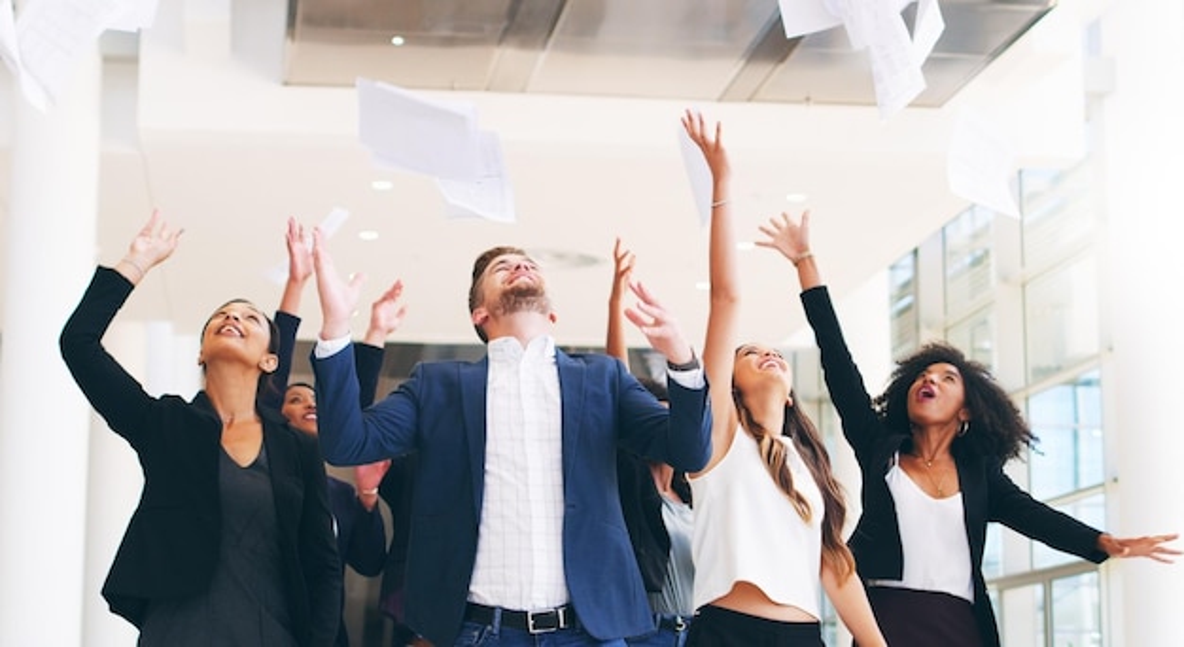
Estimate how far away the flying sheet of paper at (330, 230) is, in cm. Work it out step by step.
Opposite edges: (272, 282), (346, 208)
True size ≈ 26.4 cm
Apparent size = √((346 − 272)² + (282 − 208)²) = 105 px
Focal length ≈ 1890 px
Depth = focal length × true size / apparent size = 1890 × 26.4 / 105 = 475.2 cm
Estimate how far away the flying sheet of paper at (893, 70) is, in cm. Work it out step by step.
Opposite edges: (884, 11), (899, 111)
True size ≈ 26.0 cm
Apparent size = √((899 − 884)² + (111 − 11)²) = 101 px
Depth = focal length × true size / apparent size = 1890 × 26.0 / 101 = 486.5 cm
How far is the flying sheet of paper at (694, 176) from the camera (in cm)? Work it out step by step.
Opposite edges: (680, 126), (708, 223)
True size ≈ 24.3 cm
Apparent size = √((708 − 680)² + (223 − 126)²) = 101 px
Depth = focal length × true size / apparent size = 1890 × 24.3 / 101 = 454.7 cm
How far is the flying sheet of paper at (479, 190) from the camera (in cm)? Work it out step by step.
Opposite edges: (481, 130), (481, 218)
True size ≈ 22.5 cm
Apparent size = 218 − 130 = 88 px
Depth = focal length × true size / apparent size = 1890 × 22.5 / 88 = 483.2 cm
